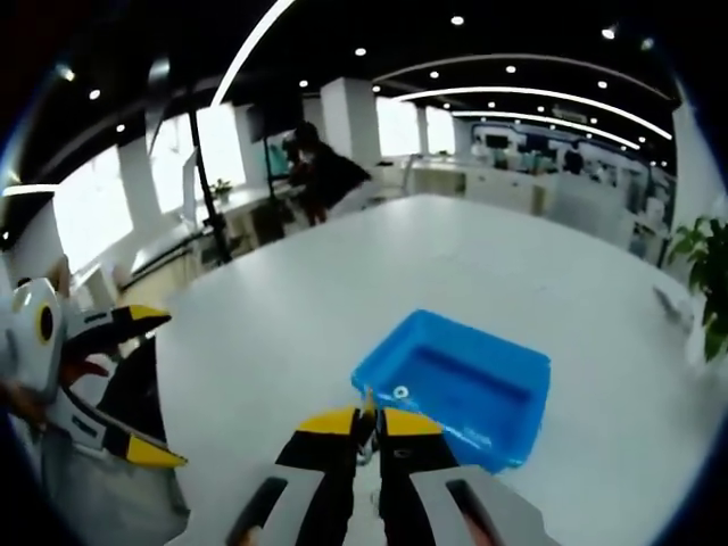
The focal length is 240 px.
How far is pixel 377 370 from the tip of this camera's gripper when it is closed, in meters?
0.11

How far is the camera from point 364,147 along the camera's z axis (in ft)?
11.13

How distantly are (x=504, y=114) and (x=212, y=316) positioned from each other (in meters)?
6.10

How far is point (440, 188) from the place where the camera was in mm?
3212

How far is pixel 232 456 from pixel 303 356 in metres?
0.17

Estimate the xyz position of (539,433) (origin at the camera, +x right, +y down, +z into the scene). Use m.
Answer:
(0.180, 0.151, 0.169)

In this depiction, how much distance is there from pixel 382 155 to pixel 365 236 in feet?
12.97

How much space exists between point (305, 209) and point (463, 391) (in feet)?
7.76

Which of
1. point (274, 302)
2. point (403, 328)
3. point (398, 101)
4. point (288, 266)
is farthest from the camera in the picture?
point (398, 101)

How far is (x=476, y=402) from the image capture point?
8.63 inches

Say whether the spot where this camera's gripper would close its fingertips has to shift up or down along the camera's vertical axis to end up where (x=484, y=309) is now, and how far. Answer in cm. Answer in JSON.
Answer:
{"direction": "up", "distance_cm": 2.9}

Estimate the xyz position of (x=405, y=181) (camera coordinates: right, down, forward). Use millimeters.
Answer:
(314, -891, 1836)

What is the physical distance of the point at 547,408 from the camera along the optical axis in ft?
0.62

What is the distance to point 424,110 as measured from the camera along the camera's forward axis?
167.35 inches

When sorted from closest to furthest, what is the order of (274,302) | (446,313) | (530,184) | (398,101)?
(446,313)
(274,302)
(530,184)
(398,101)

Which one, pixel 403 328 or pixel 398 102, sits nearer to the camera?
pixel 403 328

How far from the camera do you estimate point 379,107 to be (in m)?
3.71

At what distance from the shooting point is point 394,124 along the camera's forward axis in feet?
13.26

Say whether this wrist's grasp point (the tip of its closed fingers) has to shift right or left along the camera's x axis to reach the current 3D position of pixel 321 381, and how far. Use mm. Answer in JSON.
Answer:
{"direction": "left", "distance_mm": 59}

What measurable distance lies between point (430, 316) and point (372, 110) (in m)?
4.15

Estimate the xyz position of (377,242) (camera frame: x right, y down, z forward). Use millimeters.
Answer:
(25, -118, 608)

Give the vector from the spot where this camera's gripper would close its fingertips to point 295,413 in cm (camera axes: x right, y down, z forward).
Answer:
(-8.4, 7.6, 10.9)

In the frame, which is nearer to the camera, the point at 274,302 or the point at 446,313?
the point at 446,313

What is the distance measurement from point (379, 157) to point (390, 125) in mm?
1107

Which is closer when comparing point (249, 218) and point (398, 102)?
point (249, 218)

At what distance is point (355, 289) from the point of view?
1.426 ft

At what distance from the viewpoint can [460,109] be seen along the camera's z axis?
14.092 ft
